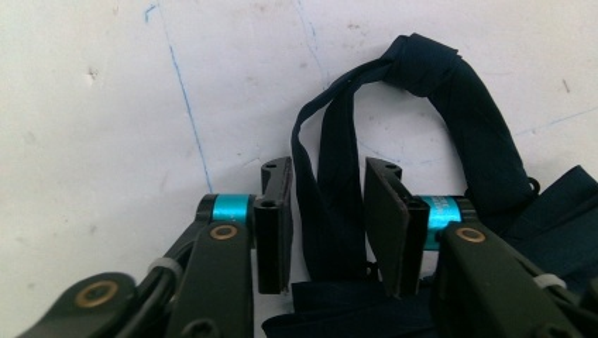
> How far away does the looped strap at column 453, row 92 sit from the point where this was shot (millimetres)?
about 106 millimetres
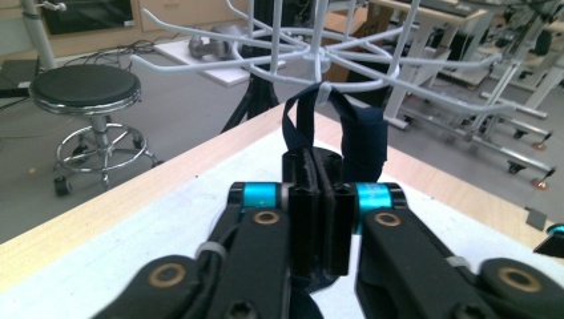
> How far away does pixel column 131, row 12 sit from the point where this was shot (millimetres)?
about 2228 millimetres
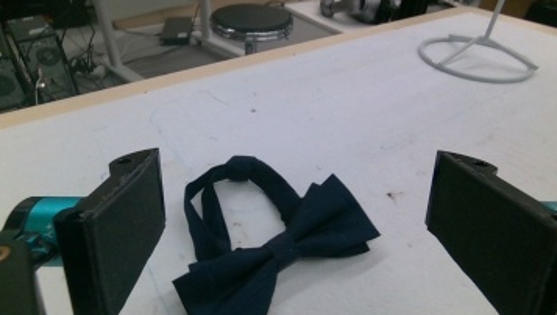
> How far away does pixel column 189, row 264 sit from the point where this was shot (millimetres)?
about 184 millimetres
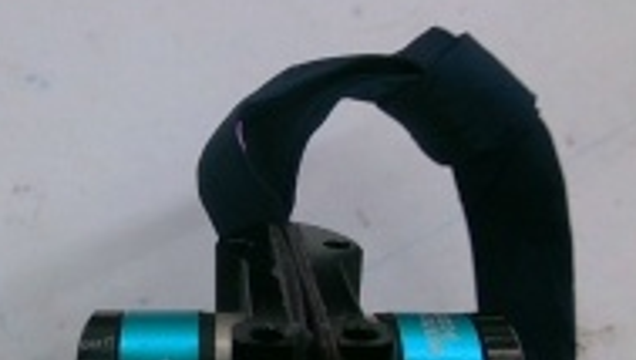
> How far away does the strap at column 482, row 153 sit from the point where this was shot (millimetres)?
about 113 millimetres
